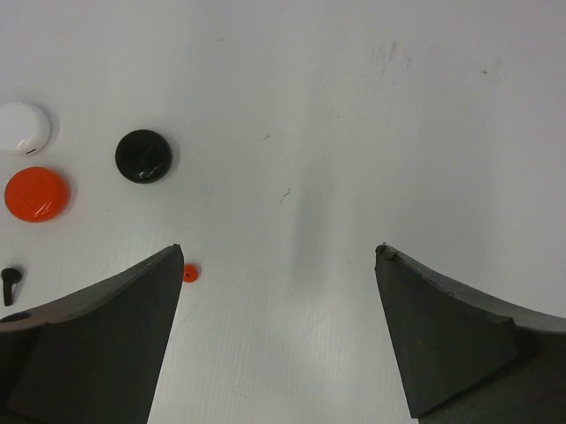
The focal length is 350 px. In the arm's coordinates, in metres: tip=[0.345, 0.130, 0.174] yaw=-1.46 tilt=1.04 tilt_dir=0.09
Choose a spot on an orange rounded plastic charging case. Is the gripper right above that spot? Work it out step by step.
Orange rounded plastic charging case: at (36, 193)
Where the gripper would land: (275, 259)
Gap right in the picture ≈ -0.204 m
Gap up in the picture ≈ 0.056 m
Picture right, in the arm's axes = (cos(yaw), sin(yaw)) = (cos(-1.46), sin(-1.46)) = (0.111, -0.994)
Picture up, in the arm's axes = (-sin(yaw), cos(yaw)) = (0.994, 0.111)
Move = gap right × picture right + gap up × picture up = -0.204 × (0.111, -0.994) + 0.056 × (0.994, 0.111) = (0.033, 0.209) m
Target = tip + move = (0.345, 0.130) + (0.033, 0.209) = (0.378, 0.339) m
Distance to move = √(0.033² + 0.209²) = 0.212 m
Lined up (within 0.02 m)? 0.212 ≥ 0.02, so no
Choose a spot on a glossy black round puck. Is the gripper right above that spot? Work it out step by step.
Glossy black round puck: at (144, 156)
Where the gripper would land: (275, 259)
Gap right in the picture ≈ -0.114 m
Gap up in the picture ≈ 0.089 m
Picture right, in the arm's axes = (cos(yaw), sin(yaw)) = (cos(-1.46), sin(-1.46)) = (0.111, -0.994)
Picture up, in the arm's axes = (-sin(yaw), cos(yaw)) = (0.994, 0.111)
Move = gap right × picture right + gap up × picture up = -0.114 × (0.111, -0.994) + 0.089 × (0.994, 0.111) = (0.076, 0.123) m
Target = tip + move = (0.345, 0.130) + (0.076, 0.123) = (0.421, 0.253) m
Distance to move = √(0.076² + 0.123²) = 0.145 m
Lined up (within 0.02 m)? 0.145 ≥ 0.02, so no
